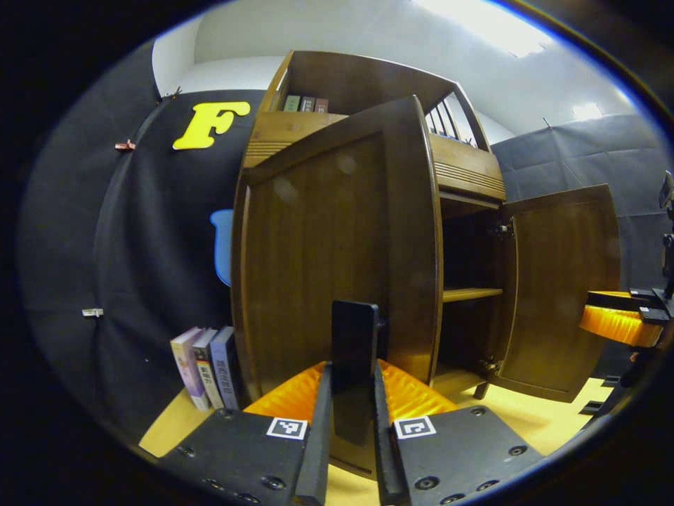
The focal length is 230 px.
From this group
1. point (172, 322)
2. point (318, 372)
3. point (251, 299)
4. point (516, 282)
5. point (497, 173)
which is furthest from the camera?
point (172, 322)

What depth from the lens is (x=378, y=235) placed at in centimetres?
16.1

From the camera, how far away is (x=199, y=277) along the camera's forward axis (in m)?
0.641

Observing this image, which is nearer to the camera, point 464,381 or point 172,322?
point 464,381

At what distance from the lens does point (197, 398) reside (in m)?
0.361

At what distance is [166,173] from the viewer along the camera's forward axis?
0.601 meters

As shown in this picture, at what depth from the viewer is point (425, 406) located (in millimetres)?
70

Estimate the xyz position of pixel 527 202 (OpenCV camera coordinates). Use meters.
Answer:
(0.429, -0.133, 0.361)

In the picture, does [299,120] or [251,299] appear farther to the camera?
[299,120]

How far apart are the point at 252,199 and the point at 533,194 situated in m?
1.368

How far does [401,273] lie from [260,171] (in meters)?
0.256

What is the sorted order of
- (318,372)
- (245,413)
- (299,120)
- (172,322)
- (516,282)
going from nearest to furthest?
(245,413), (318,372), (299,120), (516,282), (172,322)

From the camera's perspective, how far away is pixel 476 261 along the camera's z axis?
51.9 cm

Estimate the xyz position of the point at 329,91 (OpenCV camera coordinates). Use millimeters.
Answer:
(-38, -674, 620)

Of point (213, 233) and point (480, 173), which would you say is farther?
point (213, 233)

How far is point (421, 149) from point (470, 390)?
710 millimetres

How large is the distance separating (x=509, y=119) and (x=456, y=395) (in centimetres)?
289.9

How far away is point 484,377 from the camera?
0.404 m

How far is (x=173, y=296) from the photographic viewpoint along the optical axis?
600mm

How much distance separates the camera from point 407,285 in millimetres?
144

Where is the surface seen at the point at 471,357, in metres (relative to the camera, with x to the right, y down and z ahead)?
(0.374, 0.334, 0.484)

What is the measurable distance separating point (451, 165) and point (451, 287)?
336mm

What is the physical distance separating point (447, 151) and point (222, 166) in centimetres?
72.1
